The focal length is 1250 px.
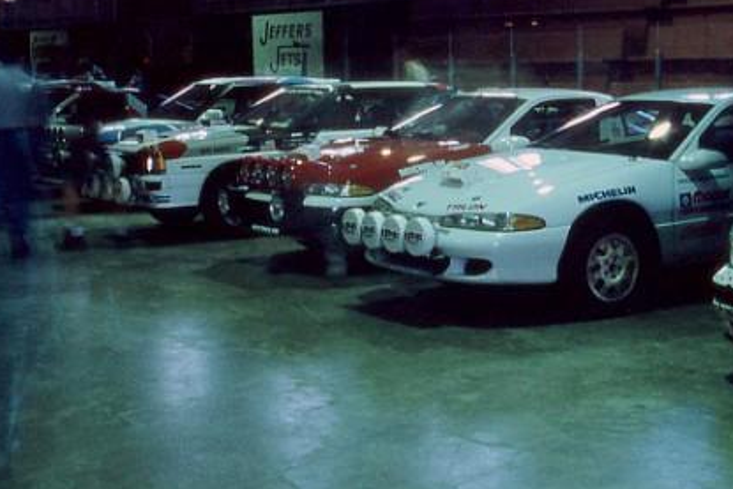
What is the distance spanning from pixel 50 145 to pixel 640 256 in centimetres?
928

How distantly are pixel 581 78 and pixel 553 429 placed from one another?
13.1m

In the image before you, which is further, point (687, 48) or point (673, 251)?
point (687, 48)

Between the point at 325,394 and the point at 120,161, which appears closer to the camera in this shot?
the point at 325,394

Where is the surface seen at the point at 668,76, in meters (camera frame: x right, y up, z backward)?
(4.21, 2.34, -17.36)

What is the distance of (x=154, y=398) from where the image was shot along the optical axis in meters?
6.68

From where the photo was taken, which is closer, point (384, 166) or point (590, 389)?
point (590, 389)

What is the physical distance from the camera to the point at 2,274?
10797mm

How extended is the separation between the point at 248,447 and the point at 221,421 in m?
0.48

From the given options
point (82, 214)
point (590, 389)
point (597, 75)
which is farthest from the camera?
point (597, 75)

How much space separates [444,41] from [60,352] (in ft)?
48.3

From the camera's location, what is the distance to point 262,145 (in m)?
12.9

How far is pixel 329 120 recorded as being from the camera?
42.7 feet

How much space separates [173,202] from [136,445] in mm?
6940

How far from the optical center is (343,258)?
11309 millimetres

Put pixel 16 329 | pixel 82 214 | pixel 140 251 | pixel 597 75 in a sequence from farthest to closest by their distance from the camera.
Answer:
1. pixel 597 75
2. pixel 82 214
3. pixel 140 251
4. pixel 16 329

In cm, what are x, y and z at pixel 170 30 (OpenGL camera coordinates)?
(-469, 512, -3039)

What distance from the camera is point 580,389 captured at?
6.62 meters

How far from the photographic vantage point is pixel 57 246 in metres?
12.5

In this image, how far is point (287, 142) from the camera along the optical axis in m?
12.8

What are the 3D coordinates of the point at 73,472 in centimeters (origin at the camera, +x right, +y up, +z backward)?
(-127, -99, -548)

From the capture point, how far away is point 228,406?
645cm

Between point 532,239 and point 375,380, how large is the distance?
1773mm
